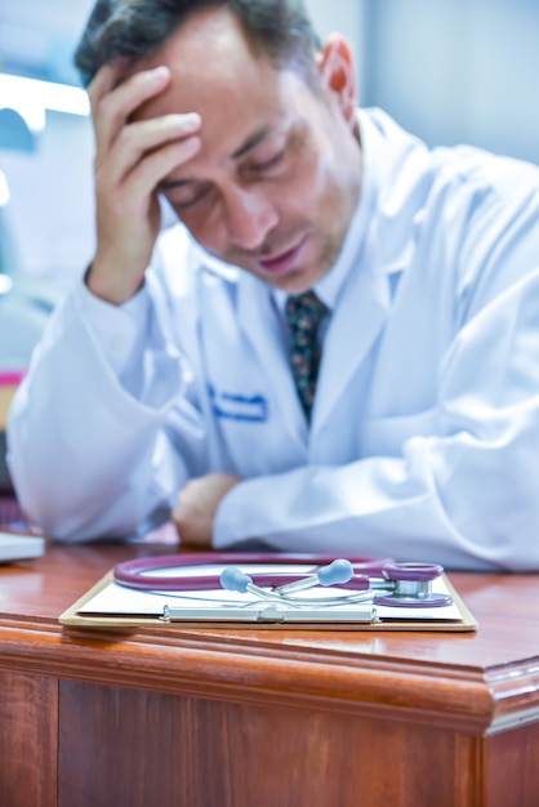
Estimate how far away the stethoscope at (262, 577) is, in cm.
67.0
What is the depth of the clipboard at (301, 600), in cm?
62.3
